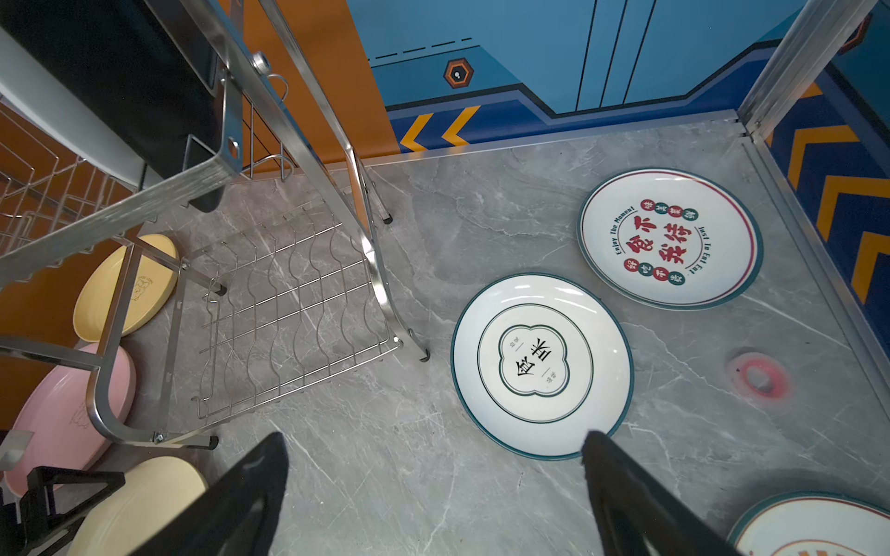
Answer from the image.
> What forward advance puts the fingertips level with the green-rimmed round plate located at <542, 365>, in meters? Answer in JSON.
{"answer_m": 0.223}
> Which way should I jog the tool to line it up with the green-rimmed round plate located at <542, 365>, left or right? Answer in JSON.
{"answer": "right"}
